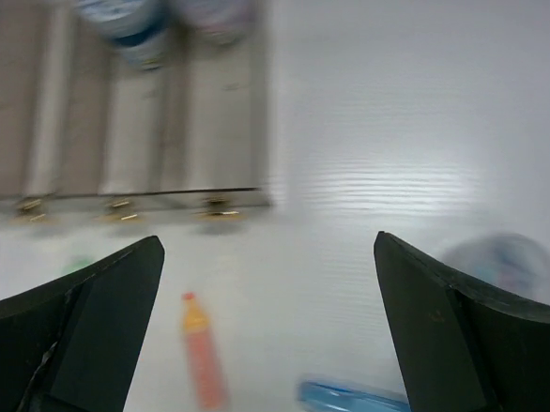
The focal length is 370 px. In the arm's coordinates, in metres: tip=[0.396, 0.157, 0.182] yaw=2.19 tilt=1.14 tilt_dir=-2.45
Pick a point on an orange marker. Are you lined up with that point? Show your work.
Orange marker: pixel (206, 375)
Going straight down, the gripper lands at: (302, 268)
Offset right in the image ≈ -0.075 m
Offset up in the image ≈ -0.079 m
Image right, in the arm's axes = (cos(yaw), sin(yaw)) = (cos(2.19), sin(2.19)) = (-0.580, 0.814)
Image up, in the arm's axes = (-sin(yaw), cos(yaw)) = (-0.814, -0.580)
Move = offset right · image right + offset up · image up = -0.075 · (-0.580, 0.814) + (-0.079) · (-0.814, -0.580) = (0.108, -0.015) m
Target = tip + move = (0.396, 0.157) + (0.108, -0.015) = (0.504, 0.142) m
Length of the move = √(0.108² + (-0.015)²) = 0.109 m
Lined up (within 0.02 m)? 0.109 ≥ 0.02, so no
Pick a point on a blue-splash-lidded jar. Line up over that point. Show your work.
Blue-splash-lidded jar: pixel (119, 0)
Going straight down, the gripper lands at: (302, 268)
Offset right in the image ≈ -0.131 m
Offset up in the image ≈ 0.202 m
Image right, in the arm's axes = (cos(yaw), sin(yaw)) = (cos(2.19), sin(2.19)) = (-0.580, 0.814)
Image up, in the arm's axes = (-sin(yaw), cos(yaw)) = (-0.814, -0.580)
Move = offset right · image right + offset up · image up = -0.131 · (-0.580, 0.814) + 0.202 · (-0.814, -0.580) = (-0.088, -0.224) m
Target = tip + move = (0.396, 0.157) + (-0.088, -0.224) = (0.308, -0.067) m
Length of the move = √((-0.088)² + (-0.224)²) = 0.241 m
Already lined up (within 0.02 m)? 0.241 ≥ 0.02, so no
